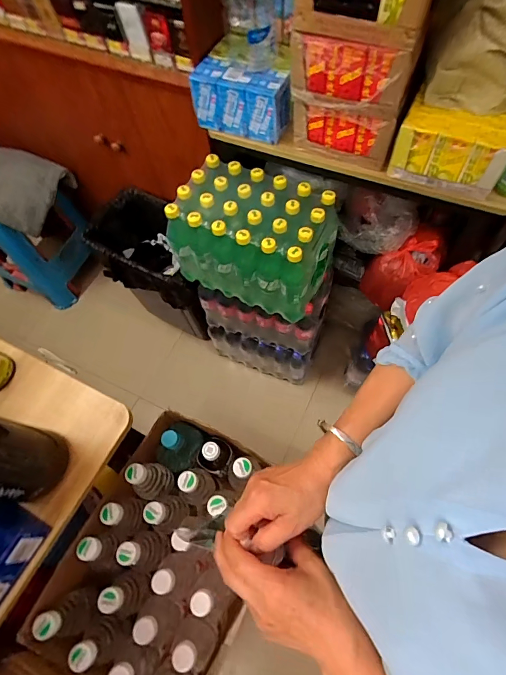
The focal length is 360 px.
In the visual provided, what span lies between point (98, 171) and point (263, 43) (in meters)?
0.768

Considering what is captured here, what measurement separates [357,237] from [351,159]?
9.89 inches

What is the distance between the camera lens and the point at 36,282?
1.523 metres

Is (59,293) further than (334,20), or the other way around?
(59,293)

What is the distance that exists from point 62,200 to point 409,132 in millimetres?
1335

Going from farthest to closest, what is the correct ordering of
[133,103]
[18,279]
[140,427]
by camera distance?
[18,279]
[140,427]
[133,103]

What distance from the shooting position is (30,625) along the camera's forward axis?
0.535 m

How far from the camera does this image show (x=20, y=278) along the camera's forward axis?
5.093ft

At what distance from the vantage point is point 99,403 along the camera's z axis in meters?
0.566

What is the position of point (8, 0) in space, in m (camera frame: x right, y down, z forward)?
(-0.581, -0.804, 0.941)

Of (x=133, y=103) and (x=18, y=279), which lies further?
(x=18, y=279)

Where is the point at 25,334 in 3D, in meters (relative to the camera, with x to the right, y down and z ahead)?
(-0.956, -0.002, 1.603)

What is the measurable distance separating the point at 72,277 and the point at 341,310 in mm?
1108

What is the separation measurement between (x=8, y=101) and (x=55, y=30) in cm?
38.0

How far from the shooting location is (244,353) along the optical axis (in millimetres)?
1286

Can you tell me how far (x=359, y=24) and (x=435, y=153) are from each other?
0.244 meters

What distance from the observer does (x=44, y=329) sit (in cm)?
163.3

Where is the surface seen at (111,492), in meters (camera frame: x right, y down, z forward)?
(-0.246, 0.278, 0.644)

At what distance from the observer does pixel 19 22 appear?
97.8cm

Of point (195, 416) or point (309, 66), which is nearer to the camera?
point (309, 66)

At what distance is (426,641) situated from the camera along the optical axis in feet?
0.538

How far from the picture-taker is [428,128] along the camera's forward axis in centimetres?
63.4

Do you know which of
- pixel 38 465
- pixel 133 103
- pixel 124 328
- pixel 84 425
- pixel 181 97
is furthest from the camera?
pixel 124 328
